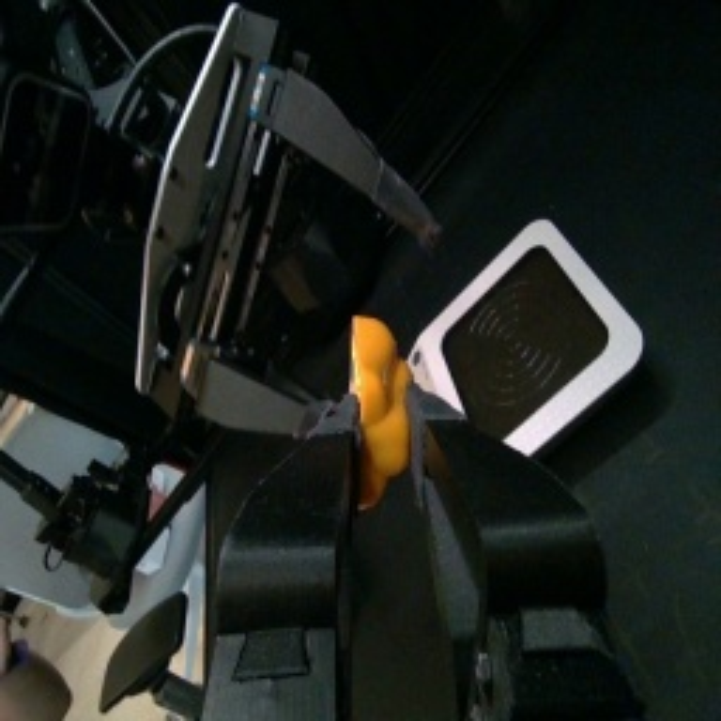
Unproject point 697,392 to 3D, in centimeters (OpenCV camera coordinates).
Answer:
(22.0, 1.5, 28.5)

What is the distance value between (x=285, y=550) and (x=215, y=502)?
63.5cm

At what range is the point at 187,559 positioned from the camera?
69.1 centimetres

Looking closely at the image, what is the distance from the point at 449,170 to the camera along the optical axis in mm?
594

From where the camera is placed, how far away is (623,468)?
0.297m

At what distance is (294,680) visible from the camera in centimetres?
6.6

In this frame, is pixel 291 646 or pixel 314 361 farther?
pixel 314 361

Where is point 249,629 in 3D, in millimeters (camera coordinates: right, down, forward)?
(-18, 32, 71)

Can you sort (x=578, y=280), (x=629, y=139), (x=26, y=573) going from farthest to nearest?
(x=26, y=573)
(x=629, y=139)
(x=578, y=280)

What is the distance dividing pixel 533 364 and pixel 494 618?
289 millimetres

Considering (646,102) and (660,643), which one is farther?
(646,102)

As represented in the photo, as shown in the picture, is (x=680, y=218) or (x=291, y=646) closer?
(x=291, y=646)

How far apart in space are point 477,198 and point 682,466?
1.075 ft

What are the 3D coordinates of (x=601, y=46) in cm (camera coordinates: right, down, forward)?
(27.1, -26.6, 49.1)

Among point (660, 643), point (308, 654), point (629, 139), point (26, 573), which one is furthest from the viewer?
point (26, 573)

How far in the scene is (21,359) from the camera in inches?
25.35

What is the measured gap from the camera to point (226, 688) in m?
0.066

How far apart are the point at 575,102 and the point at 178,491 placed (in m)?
0.696

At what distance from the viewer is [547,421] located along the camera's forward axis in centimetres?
31.1

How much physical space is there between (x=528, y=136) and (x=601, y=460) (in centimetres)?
32.4

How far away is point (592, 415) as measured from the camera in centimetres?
32.6

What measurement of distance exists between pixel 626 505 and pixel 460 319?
18.1cm

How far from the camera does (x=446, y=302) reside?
0.484 meters
